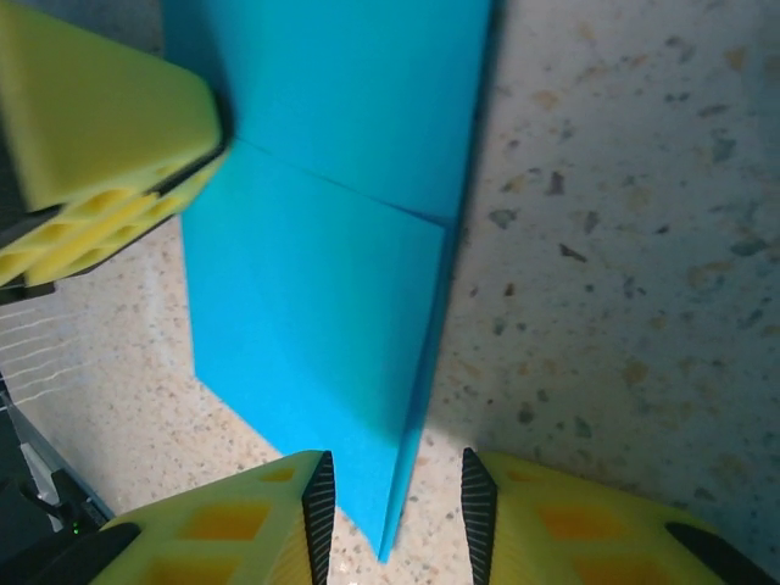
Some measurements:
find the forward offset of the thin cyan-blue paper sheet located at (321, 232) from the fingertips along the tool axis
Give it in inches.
about 1.1in
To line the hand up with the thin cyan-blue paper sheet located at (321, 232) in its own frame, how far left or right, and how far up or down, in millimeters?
17mm left, 40mm up
